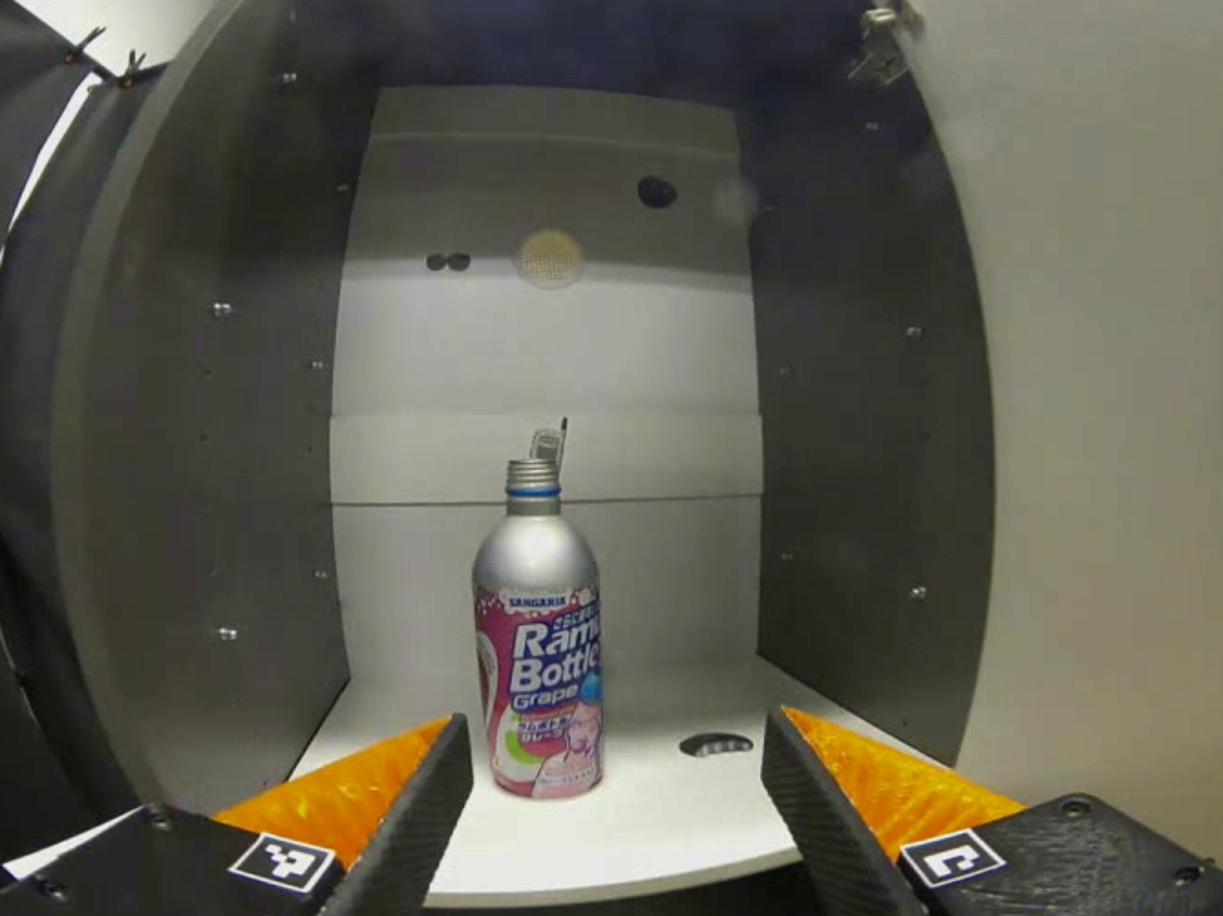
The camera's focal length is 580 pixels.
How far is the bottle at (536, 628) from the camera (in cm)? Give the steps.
Physical span ≈ 5.8 cm
Edge pixels: (476, 631), (599, 625)
Apparent span = √((599 - 476)² + (631 - 625)²) = 123 px
Depth = focal length × physical span / apparent span = 580 × 5.8 / 123 = 27.3 cm
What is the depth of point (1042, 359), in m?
0.212
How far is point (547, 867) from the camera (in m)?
0.202
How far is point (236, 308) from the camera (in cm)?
22.9
